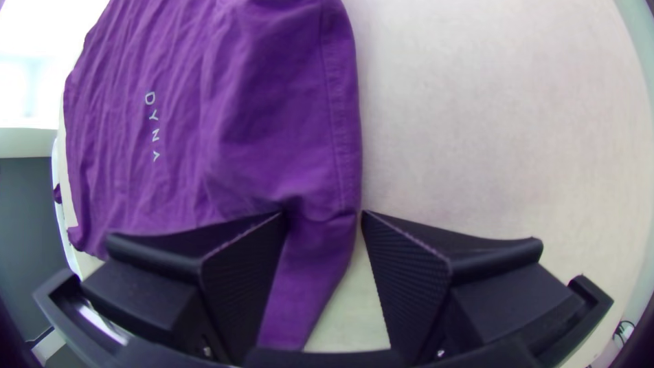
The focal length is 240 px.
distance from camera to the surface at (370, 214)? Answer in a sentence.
The surface at (370, 214) sits about 10cm away.
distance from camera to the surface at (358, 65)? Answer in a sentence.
The surface at (358, 65) sits about 11cm away.
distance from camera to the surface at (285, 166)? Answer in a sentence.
The surface at (285, 166) sits about 11cm away.
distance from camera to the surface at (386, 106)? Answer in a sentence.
The surface at (386, 106) sits about 11cm away.
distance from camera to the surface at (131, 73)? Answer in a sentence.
The surface at (131, 73) sits about 15cm away.
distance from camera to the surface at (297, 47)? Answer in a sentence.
The surface at (297, 47) sits about 10cm away.
